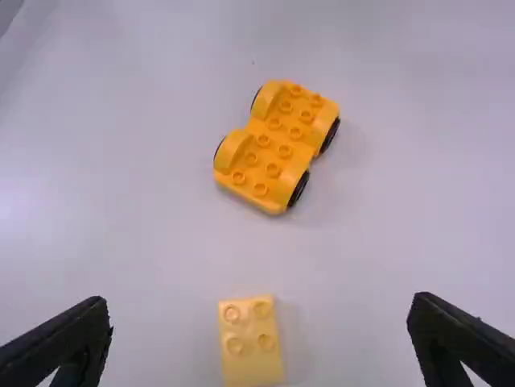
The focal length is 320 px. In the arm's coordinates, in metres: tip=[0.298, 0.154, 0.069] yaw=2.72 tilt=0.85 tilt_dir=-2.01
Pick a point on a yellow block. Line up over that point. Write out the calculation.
Yellow block: at (251, 343)
Where the gripper would land: (257, 320)
Gap right in the image ~ -0.003 m
Gap up in the image ~ -0.012 m
Image right, in the arm's axes = (cos(yaw), sin(yaw)) = (cos(2.72), sin(2.72)) = (-0.912, 0.409)
Image up, in the arm's axes = (-sin(yaw), cos(yaw)) = (-0.409, -0.912)
Move = gap right * image right + gap up * image up = -0.003 * (-0.912, 0.409) + (-0.012) * (-0.409, -0.912) = (0.008, 0.010) m
Goal = tip + move = (0.298, 0.154) + (0.008, 0.010) = (0.306, 0.164) m
Distance to move = sqrt(0.008**2 + 0.010**2) = 0.013 m
Lined up to begin with (within 0.02 m)? 0.013 < 0.02, so yes
